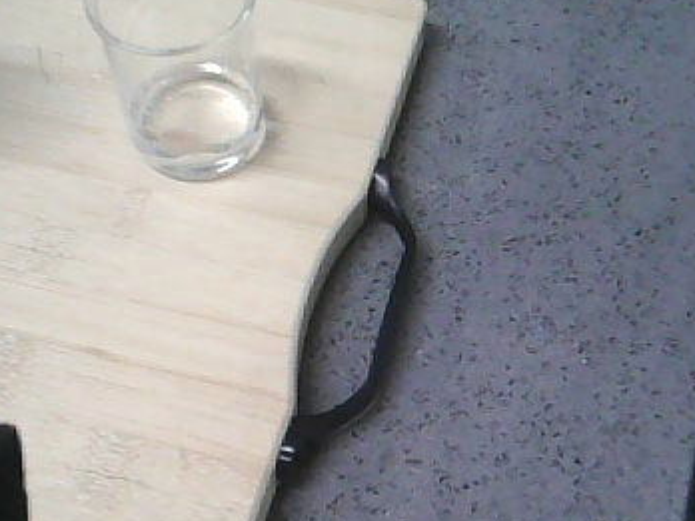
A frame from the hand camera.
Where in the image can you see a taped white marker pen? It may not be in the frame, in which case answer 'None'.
None
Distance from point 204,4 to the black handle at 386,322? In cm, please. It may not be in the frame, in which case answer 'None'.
11.3
